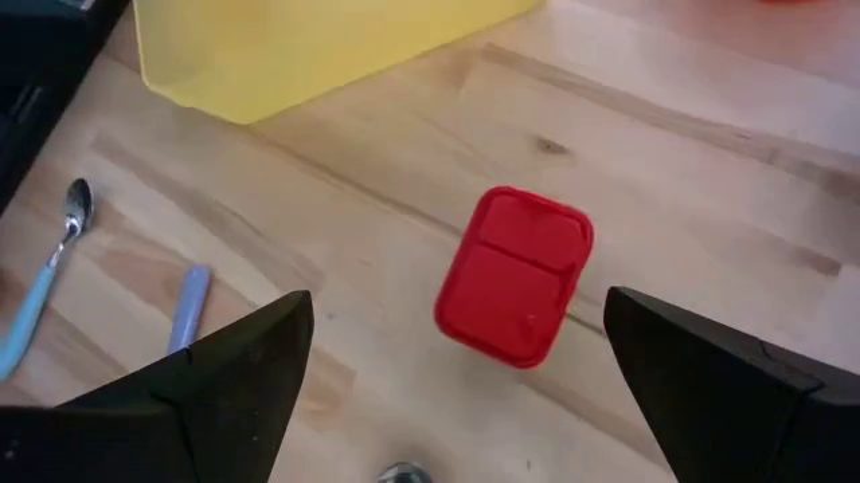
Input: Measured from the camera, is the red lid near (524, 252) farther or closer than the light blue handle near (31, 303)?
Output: Closer.
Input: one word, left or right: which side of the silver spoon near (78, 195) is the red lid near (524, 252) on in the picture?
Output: Right.
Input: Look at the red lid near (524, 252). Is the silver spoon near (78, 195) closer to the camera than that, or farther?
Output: Farther.
